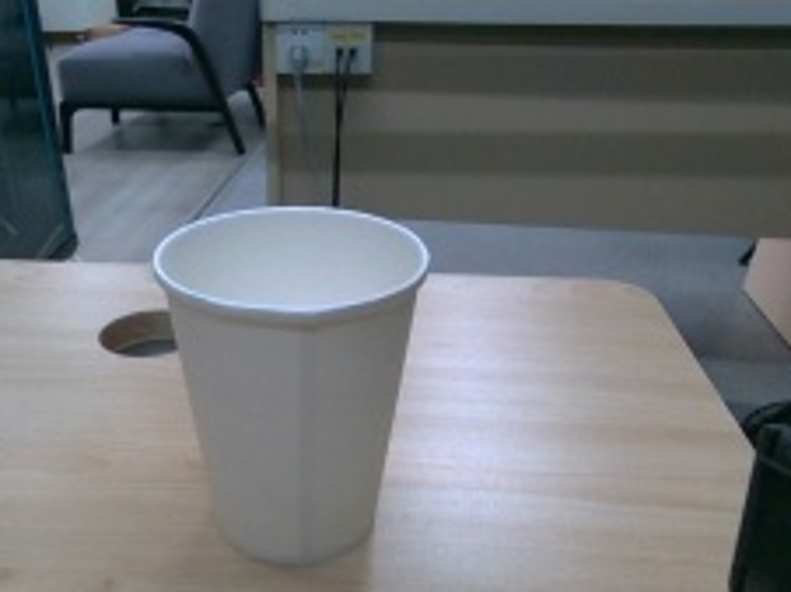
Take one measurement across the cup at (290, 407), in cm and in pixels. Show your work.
Actual size ≈ 10.8 cm
Opposite edges: (290, 208), (290, 562)
Size in the image = 562 - 208 = 354 px
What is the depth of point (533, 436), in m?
0.289
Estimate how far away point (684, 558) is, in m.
0.233
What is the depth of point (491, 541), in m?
0.241
